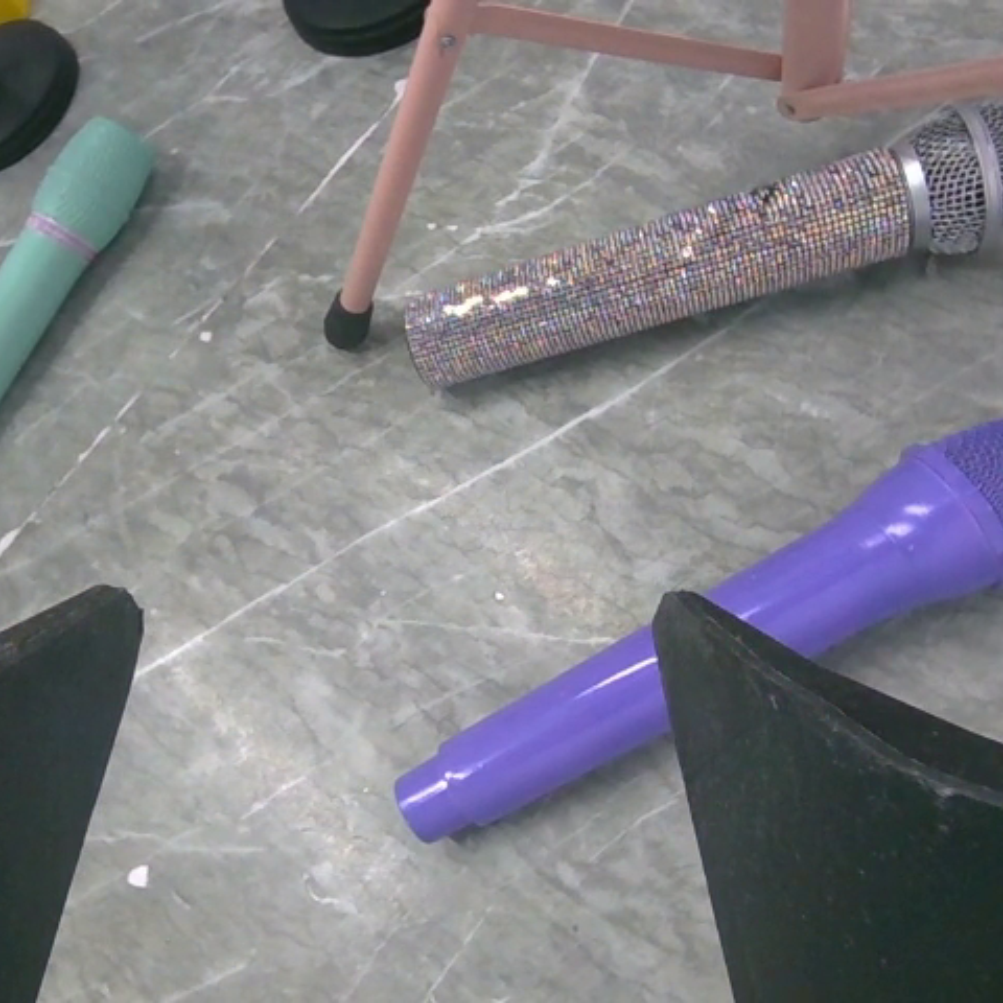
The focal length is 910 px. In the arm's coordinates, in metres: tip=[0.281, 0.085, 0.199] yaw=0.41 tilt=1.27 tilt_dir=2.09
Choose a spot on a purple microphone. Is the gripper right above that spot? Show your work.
Purple microphone: pixel (970, 510)
Going straight down, the gripper lands at: (577, 733)
Error right in the picture ≈ 0.121 m
Error up in the picture ≈ 0.056 m
Picture right, in the arm's axes = (cos(yaw), sin(yaw)) = (cos(0.41), sin(0.41)) = (0.917, 0.399)
Picture up, in the arm's axes = (-sin(yaw), cos(yaw)) = (-0.399, 0.917)
Move = error right × picture right + error up × picture up = 0.121 × (0.917, 0.399) + 0.056 × (-0.399, 0.917) = (0.089, 0.100) m
Goal = tip + move = (0.281, 0.085) + (0.089, 0.100) = (0.370, 0.185) m
Distance to move = √(0.089² + 0.100²) = 0.134 m
Lined up (within 0.02 m)? 0.134 ≥ 0.02, so no
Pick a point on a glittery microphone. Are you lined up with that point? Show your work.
Glittery microphone: pixel (926, 193)
Going straight down, the gripper lands at: (577, 733)
Error right in the picture ≈ 0.132 m
Error up in the picture ≈ 0.170 m
Picture right, in the arm's axes = (cos(yaw), sin(yaw)) = (cos(0.41), sin(0.41)) = (0.917, 0.399)
Picture up, in the arm's axes = (-sin(yaw), cos(yaw)) = (-0.399, 0.917)
Move = error right × picture right + error up × picture up = 0.132 × (0.917, 0.399) + 0.170 × (-0.399, 0.917) = (0.053, 0.209) m
Goal = tip + move = (0.281, 0.085) + (0.053, 0.209) = (0.334, 0.294) m
Distance to move = √(0.053² + 0.209²) = 0.216 m
Lined up (within 0.02 m)? 0.216 ≥ 0.02, so no
